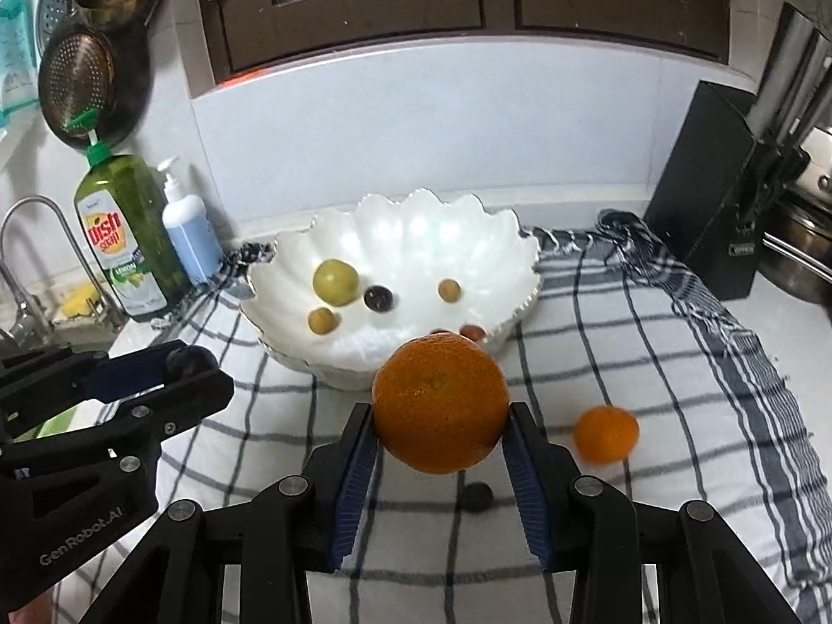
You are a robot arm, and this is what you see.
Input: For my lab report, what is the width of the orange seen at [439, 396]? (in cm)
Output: about 4.1cm
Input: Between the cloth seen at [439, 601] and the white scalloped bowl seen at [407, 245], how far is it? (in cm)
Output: about 36.9cm
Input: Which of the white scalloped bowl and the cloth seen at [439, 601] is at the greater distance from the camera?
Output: the white scalloped bowl
